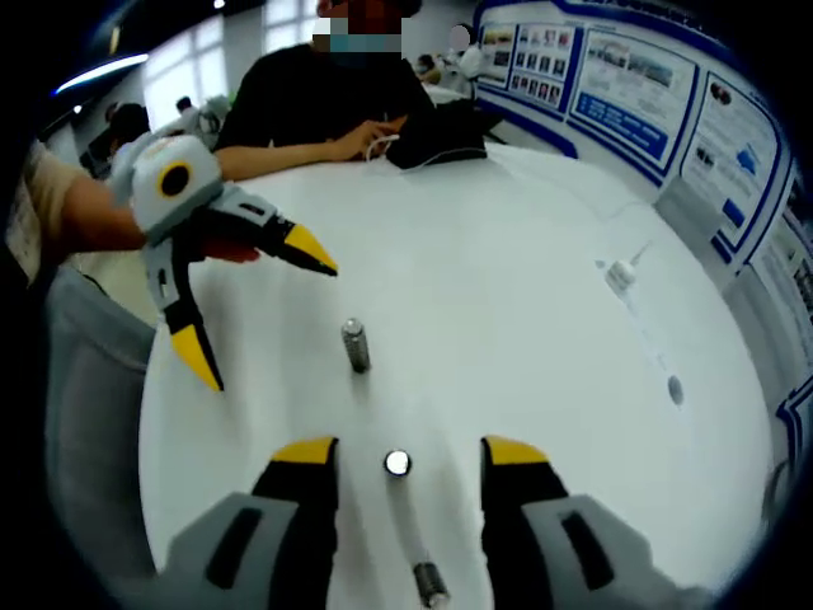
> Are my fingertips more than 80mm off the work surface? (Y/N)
N
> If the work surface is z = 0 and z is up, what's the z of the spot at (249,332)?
0mm
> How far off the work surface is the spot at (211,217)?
109mm
